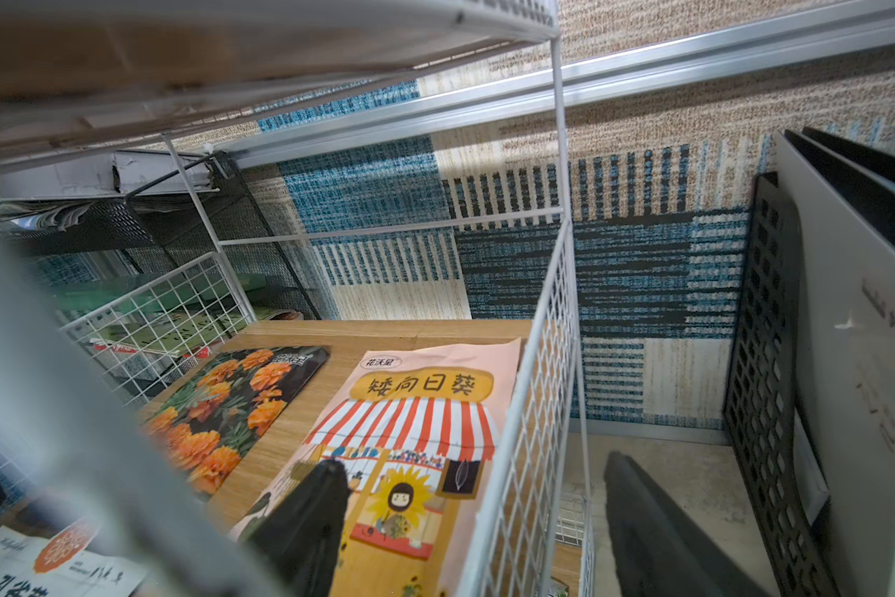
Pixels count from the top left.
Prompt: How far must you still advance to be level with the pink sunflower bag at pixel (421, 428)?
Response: 6.5 cm

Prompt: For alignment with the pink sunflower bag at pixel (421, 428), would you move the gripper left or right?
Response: left

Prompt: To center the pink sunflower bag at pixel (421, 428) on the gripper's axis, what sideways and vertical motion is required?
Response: 2.7 cm left, 5.5 cm down

